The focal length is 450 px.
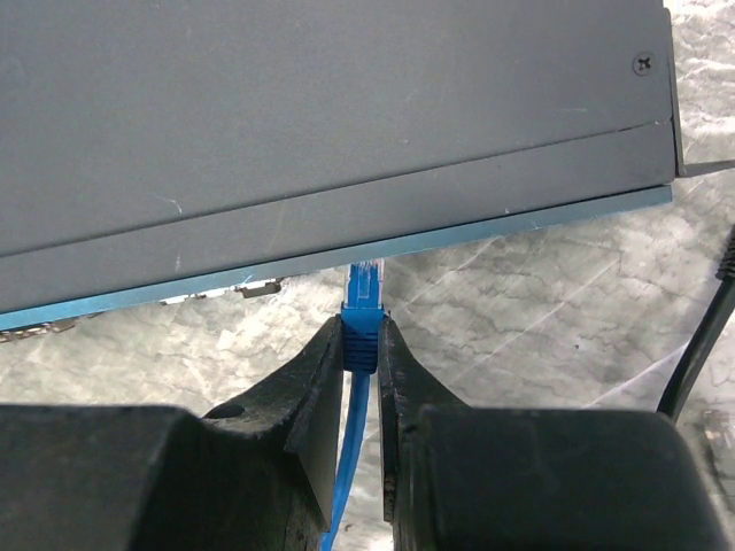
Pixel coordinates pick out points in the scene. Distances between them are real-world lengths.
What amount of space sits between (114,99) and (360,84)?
64 millimetres

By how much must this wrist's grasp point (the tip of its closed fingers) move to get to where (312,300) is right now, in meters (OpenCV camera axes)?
(-0.018, -0.008, 0.020)

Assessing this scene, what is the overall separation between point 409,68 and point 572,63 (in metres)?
0.040

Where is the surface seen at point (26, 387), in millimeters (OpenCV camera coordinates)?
(-142, 46, 181)

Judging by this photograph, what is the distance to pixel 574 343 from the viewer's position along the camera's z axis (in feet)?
0.550

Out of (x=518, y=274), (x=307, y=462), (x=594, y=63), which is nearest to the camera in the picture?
(x=307, y=462)

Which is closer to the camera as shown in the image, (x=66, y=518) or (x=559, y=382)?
(x=66, y=518)

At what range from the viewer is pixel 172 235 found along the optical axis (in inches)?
4.83

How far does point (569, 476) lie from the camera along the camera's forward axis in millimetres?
31

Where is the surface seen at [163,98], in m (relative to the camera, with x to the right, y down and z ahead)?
(-0.055, -0.045, 0.116)

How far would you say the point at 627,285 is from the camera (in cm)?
16.3

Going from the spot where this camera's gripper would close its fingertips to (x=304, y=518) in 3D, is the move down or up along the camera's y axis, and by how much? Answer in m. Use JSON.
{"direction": "down", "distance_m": 0.024}

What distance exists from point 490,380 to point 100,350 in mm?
153

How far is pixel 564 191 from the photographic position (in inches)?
4.55

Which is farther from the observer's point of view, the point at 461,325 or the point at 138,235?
the point at 461,325

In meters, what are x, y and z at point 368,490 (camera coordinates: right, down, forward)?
(-0.003, 0.088, 0.183)

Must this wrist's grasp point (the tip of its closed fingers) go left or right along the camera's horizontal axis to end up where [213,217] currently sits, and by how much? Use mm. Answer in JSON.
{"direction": "left", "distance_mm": 39}

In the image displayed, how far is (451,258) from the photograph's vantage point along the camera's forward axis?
16.4 cm

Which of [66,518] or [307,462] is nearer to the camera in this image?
[66,518]

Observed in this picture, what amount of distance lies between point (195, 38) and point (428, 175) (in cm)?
6.8

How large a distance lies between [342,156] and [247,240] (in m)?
0.034

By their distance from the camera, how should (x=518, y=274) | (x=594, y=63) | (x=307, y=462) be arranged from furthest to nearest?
(x=518, y=274) → (x=594, y=63) → (x=307, y=462)

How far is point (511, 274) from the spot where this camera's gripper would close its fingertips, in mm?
59

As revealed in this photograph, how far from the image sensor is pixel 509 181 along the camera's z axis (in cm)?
11.6

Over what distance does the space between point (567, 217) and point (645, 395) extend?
3.77 inches

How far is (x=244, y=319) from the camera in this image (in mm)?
172

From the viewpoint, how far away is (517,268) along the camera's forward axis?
16.3 cm
